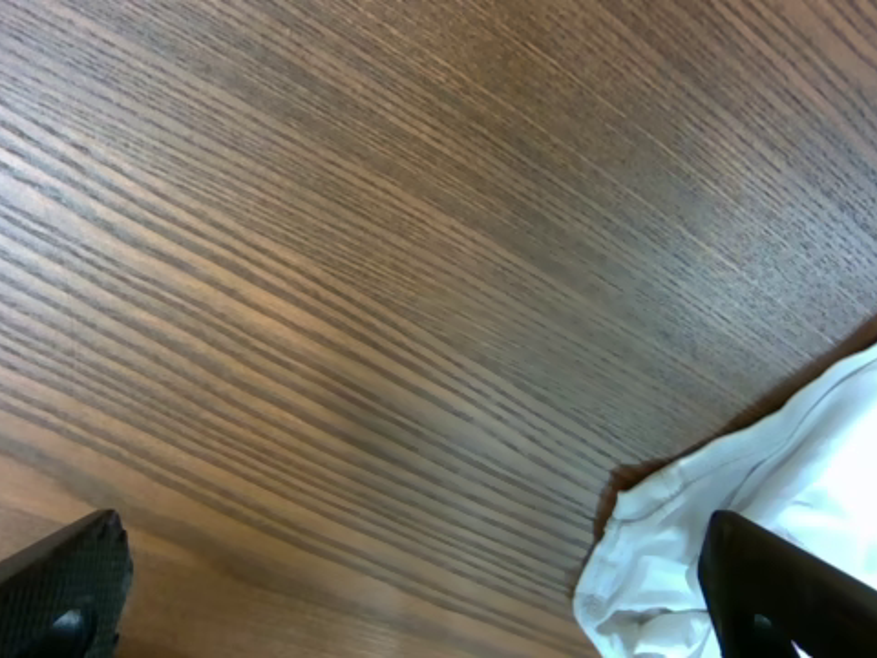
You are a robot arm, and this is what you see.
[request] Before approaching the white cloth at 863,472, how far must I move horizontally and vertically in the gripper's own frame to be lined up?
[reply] 0.174 metres to the right; 0.079 metres down.
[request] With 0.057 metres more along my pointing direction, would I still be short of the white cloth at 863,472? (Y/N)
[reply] Y.
